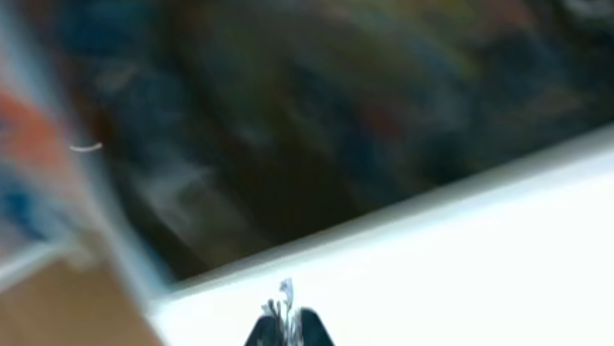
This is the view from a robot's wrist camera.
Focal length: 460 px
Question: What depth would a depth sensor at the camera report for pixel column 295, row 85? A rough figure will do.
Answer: About 155 centimetres from the camera.

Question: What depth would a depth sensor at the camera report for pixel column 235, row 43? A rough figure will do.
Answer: About 148 centimetres from the camera.

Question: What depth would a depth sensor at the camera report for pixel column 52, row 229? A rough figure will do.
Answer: About 103 centimetres from the camera.

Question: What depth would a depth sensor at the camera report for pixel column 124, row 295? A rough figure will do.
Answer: About 105 centimetres from the camera.

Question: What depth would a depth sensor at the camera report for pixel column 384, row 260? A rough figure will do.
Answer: About 57 centimetres from the camera.

